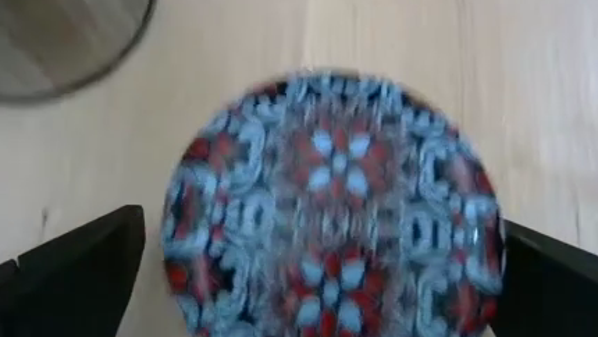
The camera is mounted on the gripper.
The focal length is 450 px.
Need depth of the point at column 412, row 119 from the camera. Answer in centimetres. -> 8.6
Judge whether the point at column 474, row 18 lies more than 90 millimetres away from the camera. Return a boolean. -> True
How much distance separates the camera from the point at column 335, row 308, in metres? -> 0.076
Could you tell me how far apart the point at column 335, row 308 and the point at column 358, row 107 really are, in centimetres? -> 3.6
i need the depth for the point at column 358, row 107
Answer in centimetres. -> 8.6
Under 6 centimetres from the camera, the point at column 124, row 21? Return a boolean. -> False
